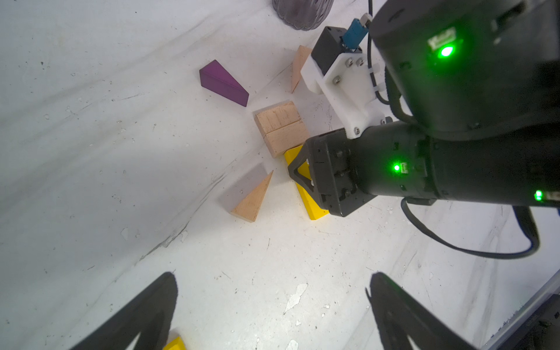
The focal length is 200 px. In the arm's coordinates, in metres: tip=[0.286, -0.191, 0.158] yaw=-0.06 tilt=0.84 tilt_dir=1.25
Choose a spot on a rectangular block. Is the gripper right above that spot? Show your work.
Rectangular block: at (288, 136)
Going straight down, the gripper lands at: (242, 261)
Offset right in the image ~ 0.050 m
Offset up in the image ~ 0.143 m
Image right, in the arm's axes = (cos(yaw), sin(yaw)) = (cos(-0.06), sin(-0.06)) = (0.998, -0.060)
Image up, in the arm's axes = (-sin(yaw), cos(yaw)) = (0.060, 0.998)
Move = offset right * image right + offset up * image up = 0.050 * (0.998, -0.060) + 0.143 * (0.060, 0.998) = (0.058, 0.140) m
Target = tip + move = (0.286, -0.191) + (0.058, 0.140) = (0.344, -0.051) m
Length of the move = sqrt(0.058**2 + 0.140**2) = 0.152 m
Lined up (within 0.02 m)? 0.152 >= 0.02, so no
